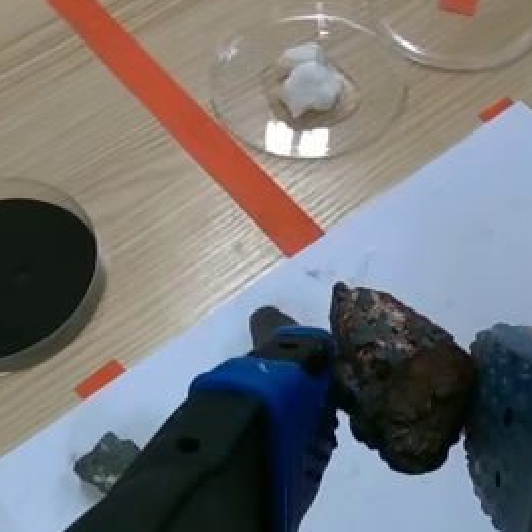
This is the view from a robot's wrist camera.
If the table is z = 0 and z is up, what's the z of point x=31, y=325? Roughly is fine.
~0.00 m
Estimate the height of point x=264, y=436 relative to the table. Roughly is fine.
~0.17 m
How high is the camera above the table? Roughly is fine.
~0.28 m
